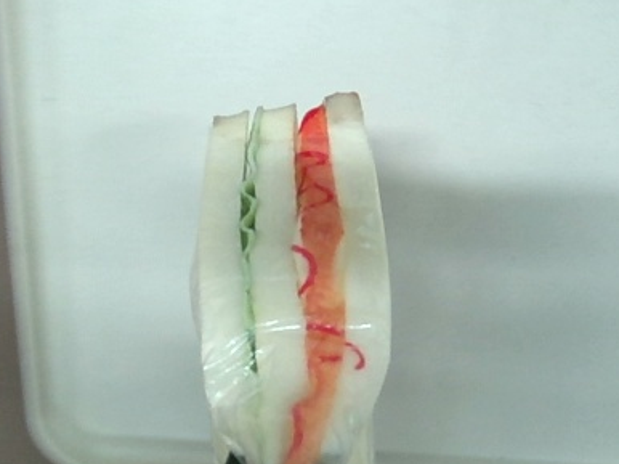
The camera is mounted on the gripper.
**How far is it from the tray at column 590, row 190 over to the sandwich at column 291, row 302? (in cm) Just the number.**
20.0

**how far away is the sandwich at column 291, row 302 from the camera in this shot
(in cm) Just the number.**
13.1

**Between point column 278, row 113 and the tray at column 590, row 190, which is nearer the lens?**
point column 278, row 113

